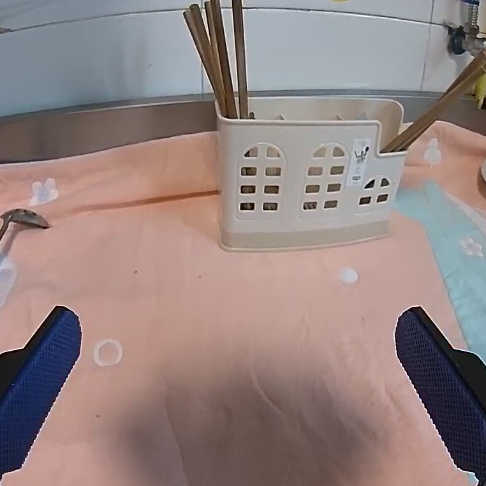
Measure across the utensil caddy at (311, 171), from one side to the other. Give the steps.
True span ≈ 15.4 cm
Edge pixels: (310, 97), (313, 246)
Span in pixels = √((313 - 310)² + (246 - 97)²) = 149 px
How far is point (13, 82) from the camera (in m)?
0.412
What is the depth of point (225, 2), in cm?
42.2
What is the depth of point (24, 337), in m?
0.283
